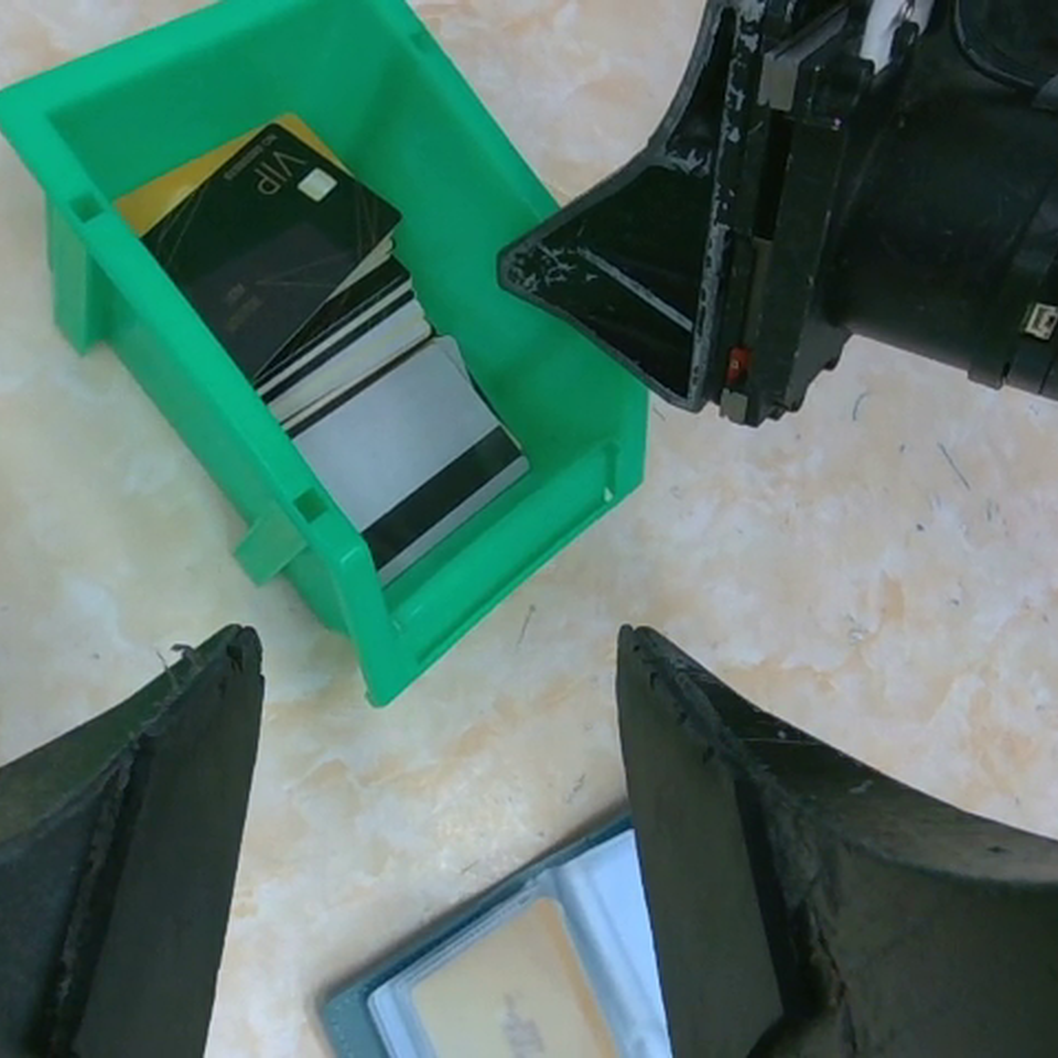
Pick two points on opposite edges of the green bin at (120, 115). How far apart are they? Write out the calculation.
Real span ≈ 12.9 cm
Edges: (168, 415), (515, 150)
Span in the image = √((515 − 168)² + (415 − 150)²) = 437 px
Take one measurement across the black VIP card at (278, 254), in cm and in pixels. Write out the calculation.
Real span ≈ 5.1 cm
Edges: (203, 185), (326, 298)
Span in the image = √((326 − 203)² + (298 − 185)²) = 167 px
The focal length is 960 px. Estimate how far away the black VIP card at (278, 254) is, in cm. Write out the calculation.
Depth = focal length × real span / span in the image = 960 × 5.1 / 167 = 29.3 cm
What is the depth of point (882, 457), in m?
0.405
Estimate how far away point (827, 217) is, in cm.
18.2
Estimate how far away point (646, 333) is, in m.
0.253
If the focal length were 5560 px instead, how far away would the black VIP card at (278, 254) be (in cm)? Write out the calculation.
Depth = focal length × real span / span in the image = 5560 × 5.1 / 167 = 169.8 cm
